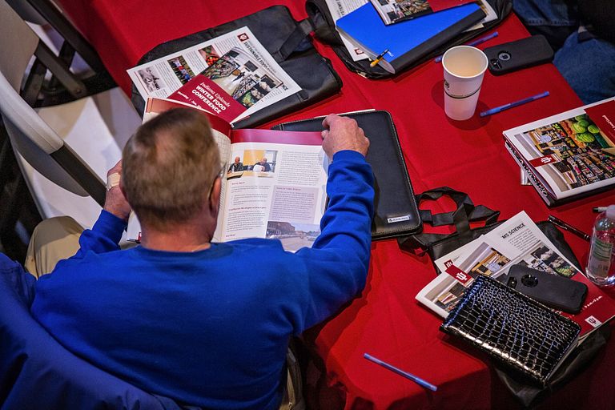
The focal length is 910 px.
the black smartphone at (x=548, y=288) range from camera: 1.57 m
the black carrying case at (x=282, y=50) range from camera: 1.95 m
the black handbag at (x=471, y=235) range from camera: 1.66 m
